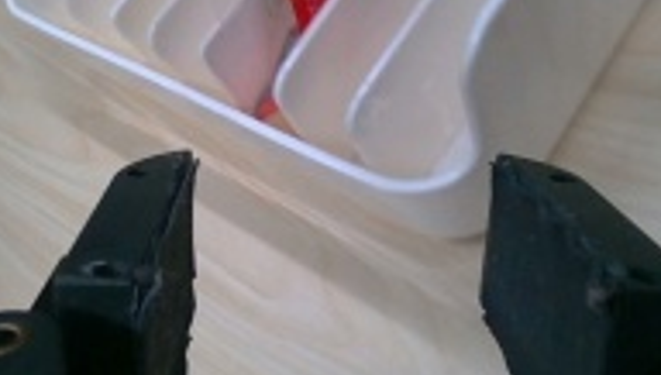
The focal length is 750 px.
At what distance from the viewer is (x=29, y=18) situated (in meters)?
0.278

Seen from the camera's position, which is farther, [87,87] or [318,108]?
[87,87]

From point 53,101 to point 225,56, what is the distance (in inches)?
5.70

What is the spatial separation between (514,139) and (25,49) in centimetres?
26.2

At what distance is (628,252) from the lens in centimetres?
7.7

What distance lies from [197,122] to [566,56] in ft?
0.486

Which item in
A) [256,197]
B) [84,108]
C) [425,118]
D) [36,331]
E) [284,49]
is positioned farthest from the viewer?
[84,108]

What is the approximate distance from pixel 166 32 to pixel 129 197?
0.156m

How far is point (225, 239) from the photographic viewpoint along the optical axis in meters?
0.263

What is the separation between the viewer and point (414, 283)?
0.231m

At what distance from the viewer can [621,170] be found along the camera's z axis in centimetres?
22.4

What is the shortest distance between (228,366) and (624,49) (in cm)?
16.0

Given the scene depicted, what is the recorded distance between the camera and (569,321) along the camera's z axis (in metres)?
0.082

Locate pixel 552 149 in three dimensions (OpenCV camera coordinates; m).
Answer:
(0.065, -0.011, 0.228)

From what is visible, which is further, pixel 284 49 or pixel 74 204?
pixel 74 204

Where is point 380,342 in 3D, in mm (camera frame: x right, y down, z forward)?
(14, 46, 226)

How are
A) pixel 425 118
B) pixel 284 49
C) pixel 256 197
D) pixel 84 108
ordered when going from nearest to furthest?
pixel 425 118 < pixel 284 49 < pixel 256 197 < pixel 84 108

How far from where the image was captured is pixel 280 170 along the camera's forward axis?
26.8 centimetres

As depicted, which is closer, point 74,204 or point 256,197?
point 256,197

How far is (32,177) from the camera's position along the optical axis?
31.4 centimetres

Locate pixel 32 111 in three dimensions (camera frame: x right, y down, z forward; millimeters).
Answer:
(-138, -35, 334)

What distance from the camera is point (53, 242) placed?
0.957 feet

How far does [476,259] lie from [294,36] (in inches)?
3.45
